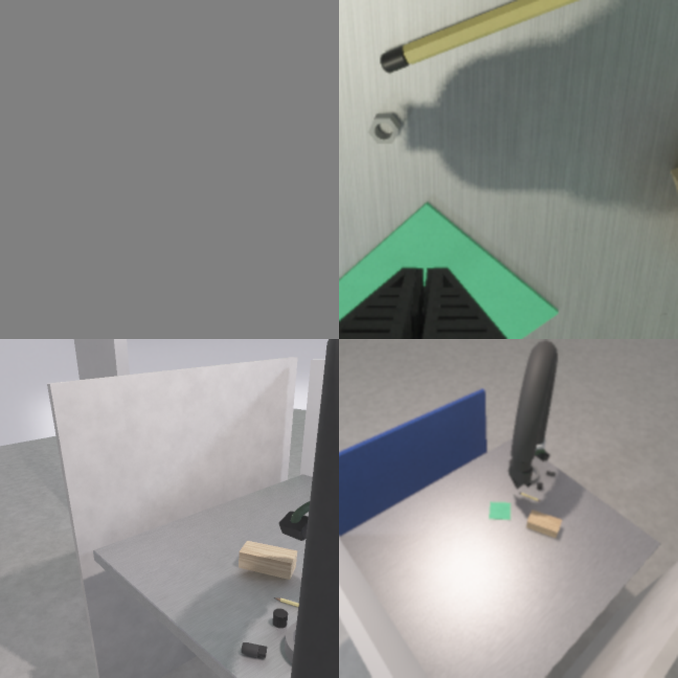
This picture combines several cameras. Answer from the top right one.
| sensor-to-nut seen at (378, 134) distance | 0.181 m |
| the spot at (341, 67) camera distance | 0.171 m |
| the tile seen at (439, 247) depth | 0.207 m |
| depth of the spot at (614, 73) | 0.178 m |
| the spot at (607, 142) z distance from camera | 0.190 m |
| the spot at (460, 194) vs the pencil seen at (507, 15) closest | the pencil seen at (507, 15) |
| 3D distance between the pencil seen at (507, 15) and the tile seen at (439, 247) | 0.096 m |
